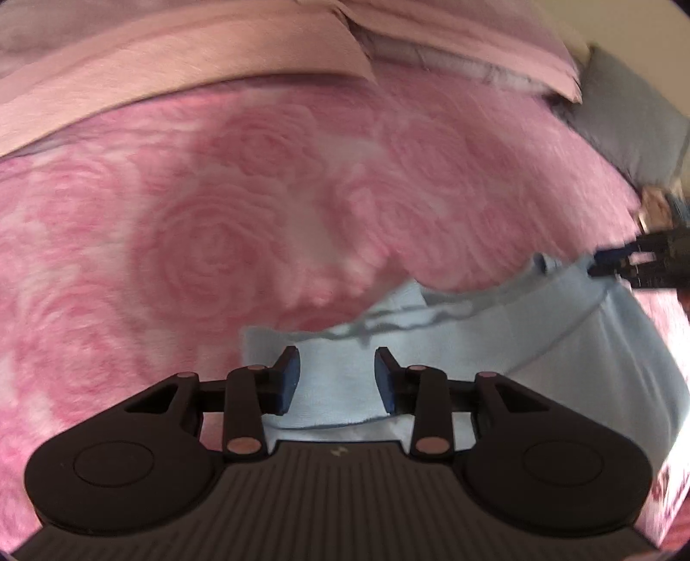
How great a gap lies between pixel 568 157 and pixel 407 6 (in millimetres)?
423

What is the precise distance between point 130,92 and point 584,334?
0.534 meters

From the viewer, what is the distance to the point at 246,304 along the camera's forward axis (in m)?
0.207

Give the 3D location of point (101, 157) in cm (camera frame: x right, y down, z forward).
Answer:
(-23.6, -11.8, 23.7)

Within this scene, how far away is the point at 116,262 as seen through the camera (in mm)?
195

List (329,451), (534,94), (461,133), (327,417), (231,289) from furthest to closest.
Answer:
(534,94)
(461,133)
(231,289)
(327,417)
(329,451)

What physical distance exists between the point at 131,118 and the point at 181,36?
10.6 cm

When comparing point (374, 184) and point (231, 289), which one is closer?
point (231, 289)

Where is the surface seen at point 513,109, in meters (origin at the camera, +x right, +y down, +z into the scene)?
(0.368, -0.350, 0.533)

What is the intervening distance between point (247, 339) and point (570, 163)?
0.647 meters

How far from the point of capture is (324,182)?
283 mm

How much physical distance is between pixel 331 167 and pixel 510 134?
366 mm

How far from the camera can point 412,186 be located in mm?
312

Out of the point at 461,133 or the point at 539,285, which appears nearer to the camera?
the point at 539,285

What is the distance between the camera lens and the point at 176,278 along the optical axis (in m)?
0.202

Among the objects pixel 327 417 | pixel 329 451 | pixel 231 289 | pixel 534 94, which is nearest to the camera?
pixel 329 451

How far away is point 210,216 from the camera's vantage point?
0.235 meters

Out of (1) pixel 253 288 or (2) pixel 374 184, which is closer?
(1) pixel 253 288

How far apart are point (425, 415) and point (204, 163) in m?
0.275

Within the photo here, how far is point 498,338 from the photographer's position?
218 mm

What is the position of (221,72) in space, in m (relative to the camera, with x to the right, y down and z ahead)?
(-0.134, -0.232, 0.294)

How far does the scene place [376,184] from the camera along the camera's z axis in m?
0.299

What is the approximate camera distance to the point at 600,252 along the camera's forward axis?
0.900 feet
